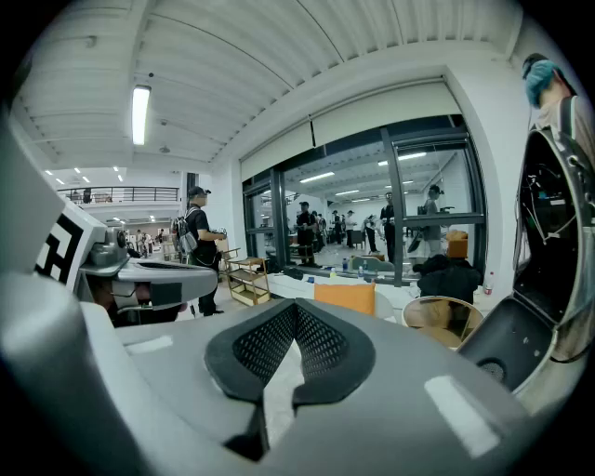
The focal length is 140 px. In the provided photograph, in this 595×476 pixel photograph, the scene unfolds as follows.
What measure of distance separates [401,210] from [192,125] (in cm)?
320.3

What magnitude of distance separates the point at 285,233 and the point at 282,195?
628 mm

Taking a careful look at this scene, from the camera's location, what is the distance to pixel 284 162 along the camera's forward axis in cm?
214.7

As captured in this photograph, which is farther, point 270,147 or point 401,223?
point 270,147

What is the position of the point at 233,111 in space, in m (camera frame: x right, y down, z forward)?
(-0.918, -1.863, 1.597)

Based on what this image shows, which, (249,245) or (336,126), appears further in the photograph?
(249,245)

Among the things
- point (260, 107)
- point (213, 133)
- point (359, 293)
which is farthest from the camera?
point (213, 133)

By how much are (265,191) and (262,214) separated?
44.0 centimetres

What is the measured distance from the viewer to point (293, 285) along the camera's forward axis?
67.33 inches

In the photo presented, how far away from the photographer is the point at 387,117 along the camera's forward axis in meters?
0.99

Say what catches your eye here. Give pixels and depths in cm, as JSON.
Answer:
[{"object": "pillow", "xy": [346, 297], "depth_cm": 105.8}]

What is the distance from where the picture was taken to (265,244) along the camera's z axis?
9.577 ft

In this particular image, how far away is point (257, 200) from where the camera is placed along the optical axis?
9.001 ft

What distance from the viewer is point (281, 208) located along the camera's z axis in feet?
7.33

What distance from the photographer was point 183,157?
2.60 metres

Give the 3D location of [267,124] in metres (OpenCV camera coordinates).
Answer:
(-0.403, -1.604, 1.696)

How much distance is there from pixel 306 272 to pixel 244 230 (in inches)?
63.12

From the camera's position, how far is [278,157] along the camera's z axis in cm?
192.5
